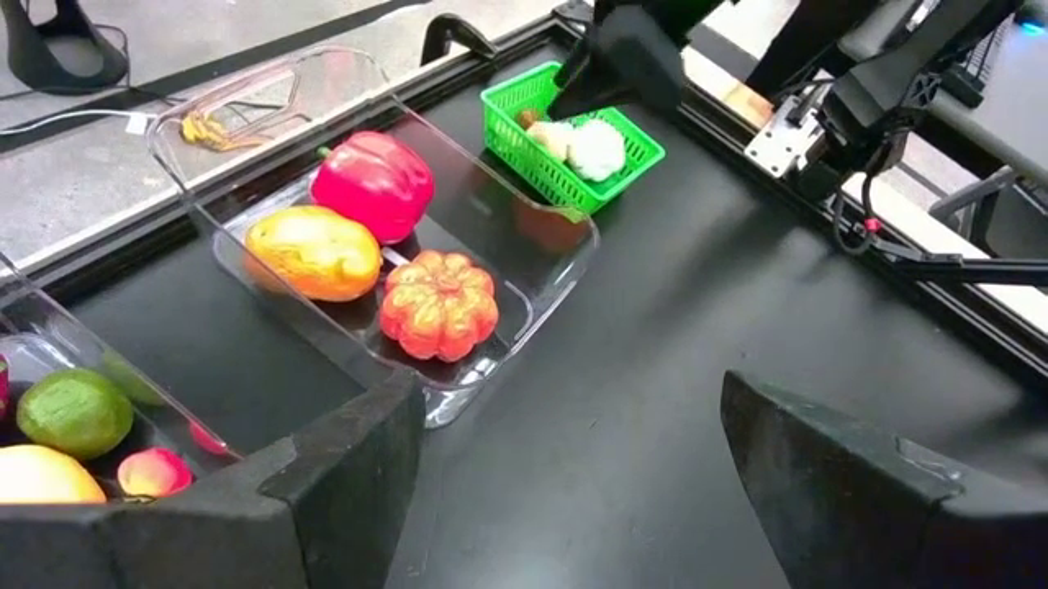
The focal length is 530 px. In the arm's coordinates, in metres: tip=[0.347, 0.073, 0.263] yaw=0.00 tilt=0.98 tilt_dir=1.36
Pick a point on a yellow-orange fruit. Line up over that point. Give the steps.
Yellow-orange fruit: pixel (315, 251)
Where the gripper would land: (415, 569)
Offset right in the picture ≈ -0.094 m
Offset up in the picture ≈ 0.177 m
Picture right, in the arm's axes = (cos(yaw), sin(yaw)) = (cos(0.00), sin(0.00)) = (1.000, 0.000)
Picture up, in the arm's axes = (-sin(yaw), cos(yaw)) = (0.000, 1.000)
Move = offset right × picture right + offset up × picture up = -0.094 × (1.000, 0.000) + 0.177 × (0.000, 1.000) = (-0.094, 0.177) m
Target = tip + move = (0.347, 0.073) + (-0.094, 0.177) = (0.253, 0.250) m
Distance to move = √((-0.094)² + 0.177²) = 0.200 m
Already lined up (within 0.02 m)? 0.200 ≥ 0.02, so no
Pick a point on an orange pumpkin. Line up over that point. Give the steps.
Orange pumpkin: pixel (438, 306)
Where the gripper would land: (415, 569)
Offset right in the picture ≈ -0.010 m (as if seen from straight overhead; perspective puts the point's pixel right of the landing spot)
Offset up in the picture ≈ 0.148 m
Picture right, in the arm's axes = (cos(yaw), sin(yaw)) = (cos(0.00), sin(0.00)) = (1.000, 0.000)
Picture up, in the arm's axes = (-sin(yaw), cos(yaw)) = (0.000, 1.000)
Move = offset right × picture right + offset up × picture up = -0.010 × (1.000, 0.000) + 0.148 × (0.000, 1.000) = (-0.010, 0.148) m
Target = tip + move = (0.347, 0.073) + (-0.010, 0.148) = (0.337, 0.221) m
Distance to move = √((-0.010)² + 0.148²) = 0.148 m
Already lined up (within 0.02 m)? 0.148 ≥ 0.02, so no
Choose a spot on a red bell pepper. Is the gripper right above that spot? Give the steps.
Red bell pepper: pixel (375, 185)
Where the gripper would land: (415, 569)
Offset right in the picture ≈ -0.065 m
Offset up in the picture ≈ 0.235 m
Picture right, in the arm's axes = (cos(yaw), sin(yaw)) = (cos(0.00), sin(0.00)) = (1.000, 0.000)
Picture up, in the arm's axes = (-sin(yaw), cos(yaw)) = (0.000, 1.000)
Move = offset right × picture right + offset up × picture up = -0.065 × (1.000, 0.000) + 0.235 × (0.000, 1.000) = (-0.065, 0.235) m
Target = tip + move = (0.347, 0.073) + (-0.065, 0.235) = (0.282, 0.308) m
Distance to move = √((-0.065)² + 0.235²) = 0.244 m
Lined up (within 0.02 m)? 0.244 ≥ 0.02, so no
